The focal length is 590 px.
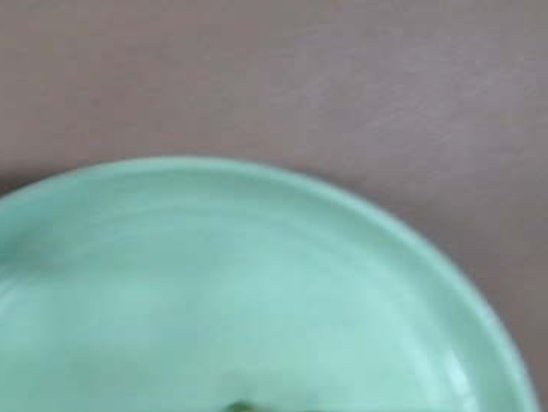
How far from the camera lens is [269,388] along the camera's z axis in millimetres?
169

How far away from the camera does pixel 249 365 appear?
168 mm

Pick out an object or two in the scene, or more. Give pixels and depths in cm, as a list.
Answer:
- pale green plate [169,270]: 16.4 cm

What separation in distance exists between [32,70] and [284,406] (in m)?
0.120

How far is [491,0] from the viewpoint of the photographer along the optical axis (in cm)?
16.9

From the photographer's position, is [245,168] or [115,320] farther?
[115,320]

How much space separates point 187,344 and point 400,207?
7.4cm

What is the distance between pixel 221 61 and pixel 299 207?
48mm

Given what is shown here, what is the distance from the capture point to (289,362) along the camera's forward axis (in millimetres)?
168

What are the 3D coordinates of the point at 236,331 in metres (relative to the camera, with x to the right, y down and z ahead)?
(-0.011, 0.036, 0.167)

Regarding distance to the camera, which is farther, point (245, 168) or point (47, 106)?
point (47, 106)

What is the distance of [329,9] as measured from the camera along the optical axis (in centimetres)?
16.7

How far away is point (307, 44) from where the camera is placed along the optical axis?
0.167m

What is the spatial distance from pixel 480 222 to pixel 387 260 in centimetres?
3.6

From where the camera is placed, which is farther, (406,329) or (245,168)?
(406,329)

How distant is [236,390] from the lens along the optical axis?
168mm

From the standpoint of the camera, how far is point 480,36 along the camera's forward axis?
0.555ft

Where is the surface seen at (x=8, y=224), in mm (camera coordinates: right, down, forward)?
(-66, 5, 144)
